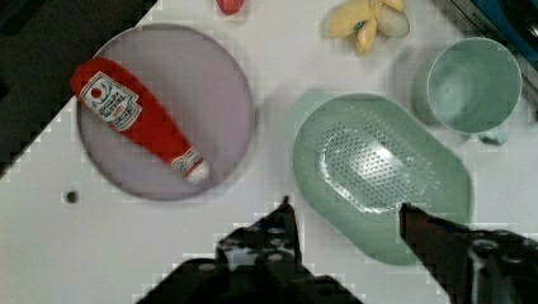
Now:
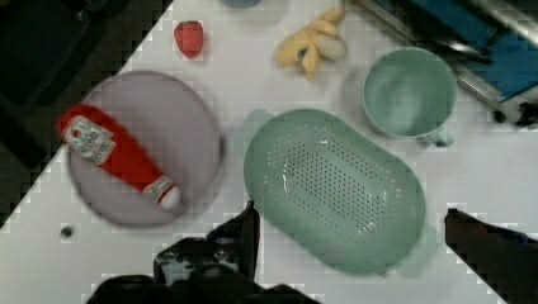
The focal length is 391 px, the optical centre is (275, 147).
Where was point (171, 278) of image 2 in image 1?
on the gripper
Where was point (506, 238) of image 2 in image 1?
on the gripper
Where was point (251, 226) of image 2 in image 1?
on the gripper
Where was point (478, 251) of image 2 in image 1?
on the gripper
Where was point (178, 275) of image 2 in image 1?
on the gripper
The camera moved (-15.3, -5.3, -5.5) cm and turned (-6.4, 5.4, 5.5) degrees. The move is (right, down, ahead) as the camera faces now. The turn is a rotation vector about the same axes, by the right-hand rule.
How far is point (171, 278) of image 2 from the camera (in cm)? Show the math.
Same point in image 1: it moves with the camera, so can't triangulate
Depth ≈ 10.2 cm
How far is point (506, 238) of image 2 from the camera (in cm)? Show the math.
Same point in image 1: it moves with the camera, so can't triangulate
Depth ≈ 13.0 cm
